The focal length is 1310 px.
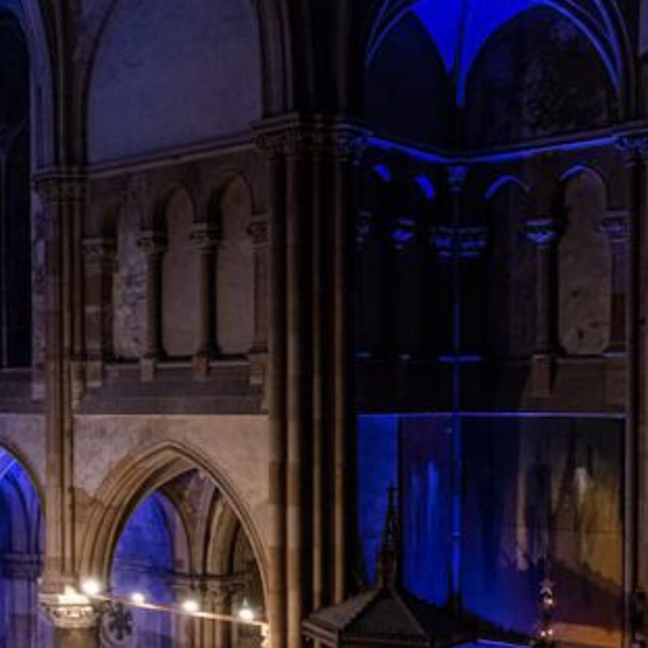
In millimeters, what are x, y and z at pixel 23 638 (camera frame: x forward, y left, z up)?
(24216, 5722, -6013)

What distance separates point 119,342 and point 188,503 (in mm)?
4432

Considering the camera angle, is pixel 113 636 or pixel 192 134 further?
pixel 113 636

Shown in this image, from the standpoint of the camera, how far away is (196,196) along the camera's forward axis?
1888 centimetres

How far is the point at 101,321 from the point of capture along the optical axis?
2007 centimetres

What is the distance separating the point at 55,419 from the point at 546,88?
888 centimetres

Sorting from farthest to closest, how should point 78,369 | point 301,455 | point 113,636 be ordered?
point 113,636
point 78,369
point 301,455

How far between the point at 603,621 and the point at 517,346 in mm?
4327

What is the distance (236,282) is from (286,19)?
3.67m

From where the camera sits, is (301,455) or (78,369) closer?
(301,455)

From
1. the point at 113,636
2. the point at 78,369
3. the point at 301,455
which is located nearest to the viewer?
the point at 301,455

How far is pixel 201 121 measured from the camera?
18910mm

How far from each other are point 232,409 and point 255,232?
2453mm

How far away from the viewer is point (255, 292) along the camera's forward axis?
60.1 feet

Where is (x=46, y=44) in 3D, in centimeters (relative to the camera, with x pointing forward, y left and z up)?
(2048, 432, 435)

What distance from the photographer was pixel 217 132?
18.7m

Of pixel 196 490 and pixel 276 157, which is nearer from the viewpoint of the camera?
pixel 276 157

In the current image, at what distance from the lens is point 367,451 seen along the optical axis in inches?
745

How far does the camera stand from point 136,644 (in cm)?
2360

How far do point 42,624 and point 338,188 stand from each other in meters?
11.3

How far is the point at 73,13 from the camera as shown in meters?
20.4

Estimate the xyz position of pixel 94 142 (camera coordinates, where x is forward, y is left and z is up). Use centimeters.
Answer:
(2031, 355, 281)

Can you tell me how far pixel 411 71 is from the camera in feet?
65.7
